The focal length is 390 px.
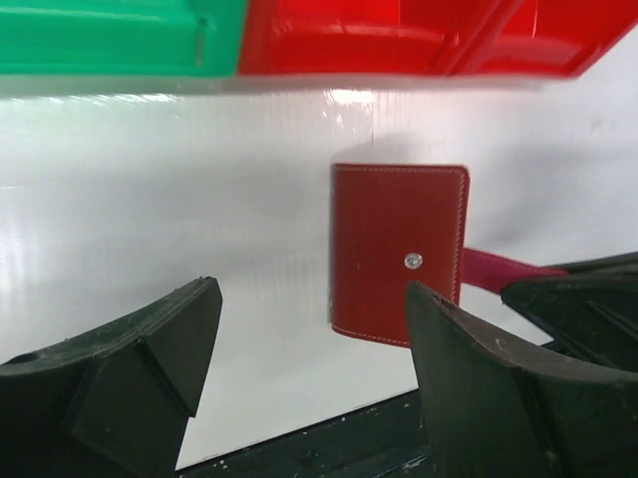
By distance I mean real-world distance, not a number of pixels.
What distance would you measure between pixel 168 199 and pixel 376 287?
12.2 centimetres

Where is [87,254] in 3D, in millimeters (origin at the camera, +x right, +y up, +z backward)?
(-112, -6, -184)

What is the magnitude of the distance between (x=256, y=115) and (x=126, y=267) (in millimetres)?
102

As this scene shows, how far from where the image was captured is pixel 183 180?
196 mm

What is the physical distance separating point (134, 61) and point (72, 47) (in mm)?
20

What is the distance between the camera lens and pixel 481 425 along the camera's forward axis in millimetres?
74

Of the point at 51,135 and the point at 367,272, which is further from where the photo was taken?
the point at 367,272

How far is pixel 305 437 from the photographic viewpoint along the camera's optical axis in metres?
0.268

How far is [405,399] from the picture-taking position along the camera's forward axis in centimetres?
30.4

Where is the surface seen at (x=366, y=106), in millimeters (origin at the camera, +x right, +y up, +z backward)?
(26, 82, -232)

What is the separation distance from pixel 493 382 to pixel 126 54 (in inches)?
6.23

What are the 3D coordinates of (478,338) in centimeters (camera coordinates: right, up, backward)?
(3.5, -2.1, -8.7)

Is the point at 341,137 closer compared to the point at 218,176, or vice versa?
the point at 218,176

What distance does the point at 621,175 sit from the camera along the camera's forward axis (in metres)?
0.367

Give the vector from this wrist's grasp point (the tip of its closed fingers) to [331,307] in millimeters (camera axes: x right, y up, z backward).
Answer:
(10, -25, -103)

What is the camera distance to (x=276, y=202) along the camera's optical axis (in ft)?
0.725

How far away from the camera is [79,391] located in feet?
0.213

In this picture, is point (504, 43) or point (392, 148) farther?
point (392, 148)

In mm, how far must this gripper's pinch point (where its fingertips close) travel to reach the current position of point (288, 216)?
84

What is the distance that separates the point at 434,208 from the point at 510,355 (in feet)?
0.440

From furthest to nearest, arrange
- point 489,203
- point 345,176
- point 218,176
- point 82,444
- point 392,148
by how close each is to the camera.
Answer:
1. point 489,203
2. point 392,148
3. point 345,176
4. point 218,176
5. point 82,444

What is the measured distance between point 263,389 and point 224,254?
9.2 centimetres

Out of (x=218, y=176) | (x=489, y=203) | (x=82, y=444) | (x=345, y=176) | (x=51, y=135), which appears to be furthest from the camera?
(x=489, y=203)

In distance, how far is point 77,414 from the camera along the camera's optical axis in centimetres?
6.4

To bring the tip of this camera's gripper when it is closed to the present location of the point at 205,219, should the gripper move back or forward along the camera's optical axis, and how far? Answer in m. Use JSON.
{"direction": "forward", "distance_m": 0.056}

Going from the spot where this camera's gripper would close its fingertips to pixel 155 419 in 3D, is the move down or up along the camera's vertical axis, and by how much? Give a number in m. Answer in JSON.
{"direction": "down", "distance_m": 0.027}

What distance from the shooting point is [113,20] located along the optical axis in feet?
0.430
